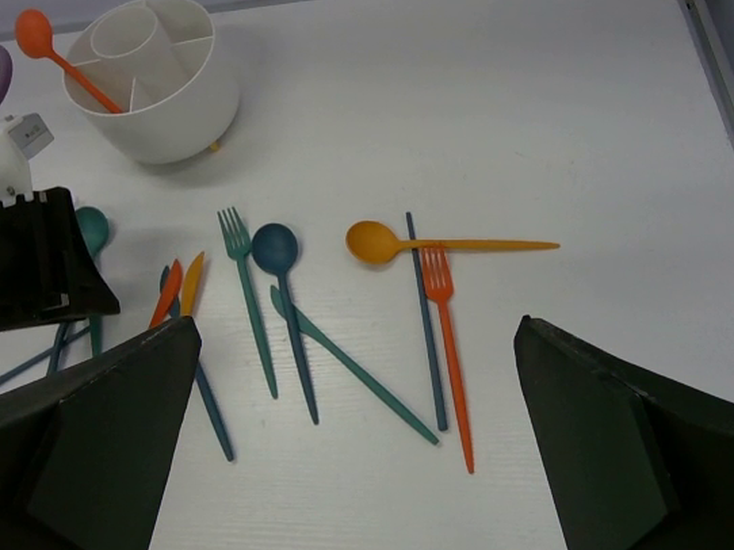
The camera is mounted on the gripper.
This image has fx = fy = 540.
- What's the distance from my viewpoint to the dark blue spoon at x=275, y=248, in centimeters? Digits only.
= 46.2
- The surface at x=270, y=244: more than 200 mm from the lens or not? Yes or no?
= yes
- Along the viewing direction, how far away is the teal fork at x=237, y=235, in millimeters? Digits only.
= 486
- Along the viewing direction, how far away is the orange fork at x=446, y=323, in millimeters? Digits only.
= 424
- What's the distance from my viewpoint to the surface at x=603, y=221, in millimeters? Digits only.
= 444
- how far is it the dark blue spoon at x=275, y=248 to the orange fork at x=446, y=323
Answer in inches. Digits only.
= 6.2
